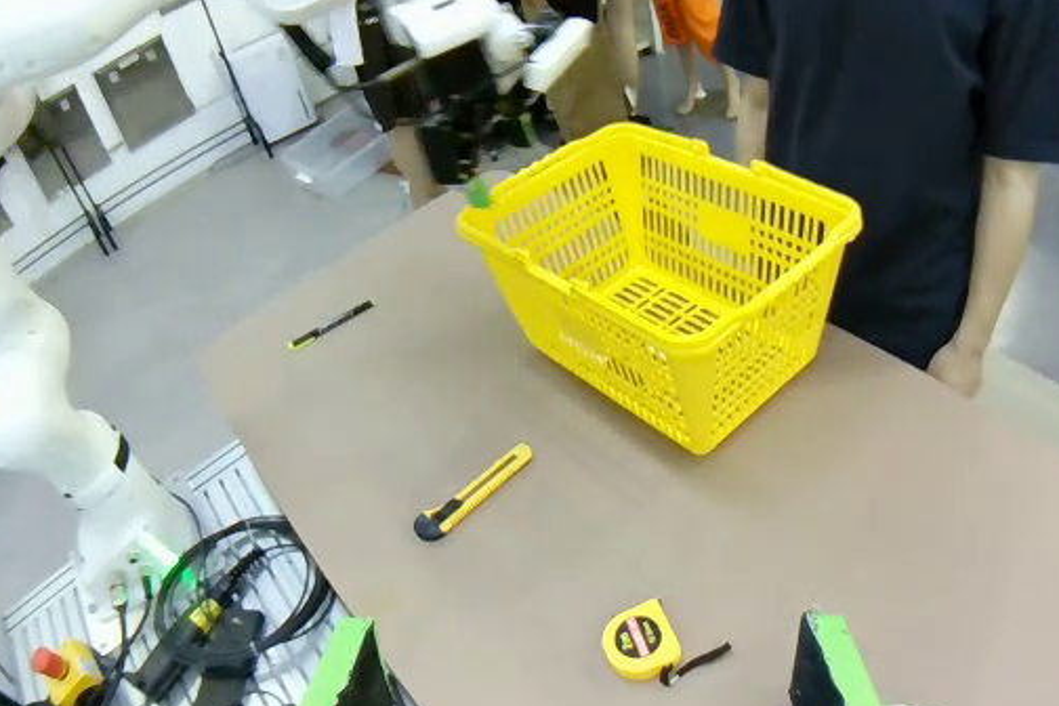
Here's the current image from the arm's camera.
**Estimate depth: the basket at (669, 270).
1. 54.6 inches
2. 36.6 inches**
2.

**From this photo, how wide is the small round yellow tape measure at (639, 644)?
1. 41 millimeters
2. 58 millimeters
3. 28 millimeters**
2.

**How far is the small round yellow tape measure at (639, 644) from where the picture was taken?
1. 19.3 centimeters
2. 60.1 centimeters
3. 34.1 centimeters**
2.

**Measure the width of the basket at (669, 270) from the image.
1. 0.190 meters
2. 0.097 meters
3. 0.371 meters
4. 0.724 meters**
3.

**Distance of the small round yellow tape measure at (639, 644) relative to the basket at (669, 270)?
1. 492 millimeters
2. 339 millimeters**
1.

